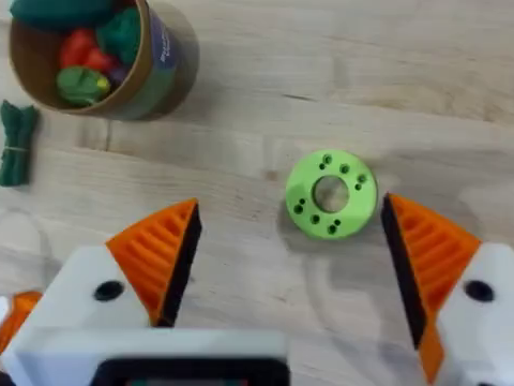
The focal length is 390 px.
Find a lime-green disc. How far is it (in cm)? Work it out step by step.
Location: (328, 225)
Endpoints: (286, 194), (376, 194)
Span in the image = 376 - 286 = 90 px
Real span ~ 8.8 cm
Distance from the camera = focal length * real span / span in the image = 390 * 8.8 / 90 = 38.1 cm
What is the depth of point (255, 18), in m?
0.422
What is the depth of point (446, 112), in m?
0.382
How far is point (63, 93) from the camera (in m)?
0.376
